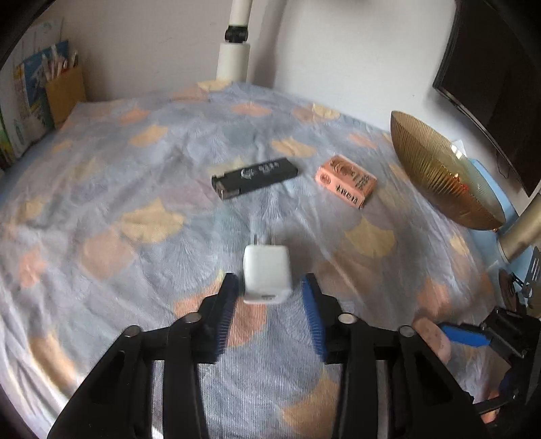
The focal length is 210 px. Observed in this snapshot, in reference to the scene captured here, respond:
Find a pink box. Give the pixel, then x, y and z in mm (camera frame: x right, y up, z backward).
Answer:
[347, 184], at (75, 40, -185)

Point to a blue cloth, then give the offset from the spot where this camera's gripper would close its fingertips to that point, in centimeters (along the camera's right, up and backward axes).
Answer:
(135, 188), offset (-12.1, 6.9, -3.0)

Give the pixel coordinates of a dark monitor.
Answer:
(493, 73)

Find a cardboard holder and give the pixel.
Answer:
[64,88]

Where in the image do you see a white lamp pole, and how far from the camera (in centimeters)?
[235, 51], 21.3 centimeters

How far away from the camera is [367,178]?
0.642 feet

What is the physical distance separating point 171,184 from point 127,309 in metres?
0.114

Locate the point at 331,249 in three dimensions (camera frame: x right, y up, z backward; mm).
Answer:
(50, -19, -158)

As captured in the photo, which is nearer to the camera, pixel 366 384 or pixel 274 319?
pixel 366 384

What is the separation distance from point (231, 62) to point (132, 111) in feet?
0.567

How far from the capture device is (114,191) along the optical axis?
154 millimetres

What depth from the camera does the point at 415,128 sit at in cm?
30.2

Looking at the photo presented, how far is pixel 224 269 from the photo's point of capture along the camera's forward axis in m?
0.134

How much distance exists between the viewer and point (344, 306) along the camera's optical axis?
12.9 centimetres

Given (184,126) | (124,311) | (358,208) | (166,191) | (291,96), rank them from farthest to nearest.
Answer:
1. (291,96)
2. (184,126)
3. (358,208)
4. (166,191)
5. (124,311)

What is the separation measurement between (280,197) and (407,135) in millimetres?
184

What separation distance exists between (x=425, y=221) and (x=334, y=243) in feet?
0.495

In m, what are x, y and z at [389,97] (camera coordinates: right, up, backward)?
(0.255, 0.271, -0.319)

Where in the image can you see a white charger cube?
[266, 275]

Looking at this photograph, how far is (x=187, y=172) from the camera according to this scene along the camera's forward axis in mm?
183

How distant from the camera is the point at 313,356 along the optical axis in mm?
106

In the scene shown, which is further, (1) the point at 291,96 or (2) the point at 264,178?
(1) the point at 291,96

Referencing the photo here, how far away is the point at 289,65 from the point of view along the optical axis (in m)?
0.295
